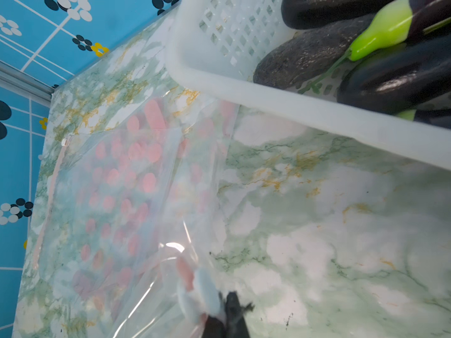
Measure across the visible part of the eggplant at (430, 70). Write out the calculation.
Real size ≈ 3.5 cm
Opposite edges: (419, 41), (440, 94)
Apparent size = √((440 - 419)² + (94 - 41)²) = 57 px
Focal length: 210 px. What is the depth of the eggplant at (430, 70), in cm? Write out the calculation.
Depth = focal length × real size / apparent size = 210 × 3.5 / 57 = 12.9 cm
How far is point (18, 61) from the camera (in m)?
0.501
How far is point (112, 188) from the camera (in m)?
0.344
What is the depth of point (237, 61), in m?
0.202
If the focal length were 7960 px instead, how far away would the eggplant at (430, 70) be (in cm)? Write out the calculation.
Depth = focal length × real size / apparent size = 7960 × 3.5 / 57 = 488.8 cm
